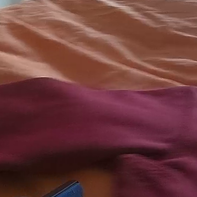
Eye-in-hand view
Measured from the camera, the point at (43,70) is 0.354m away.
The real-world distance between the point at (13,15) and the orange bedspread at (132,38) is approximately 0.225m.
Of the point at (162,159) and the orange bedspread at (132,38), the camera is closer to the point at (162,159).
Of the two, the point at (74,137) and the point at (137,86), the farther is the point at (137,86).
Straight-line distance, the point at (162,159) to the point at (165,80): 0.158m.
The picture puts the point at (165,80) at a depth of 0.372m.
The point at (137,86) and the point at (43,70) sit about 0.123m from each other.
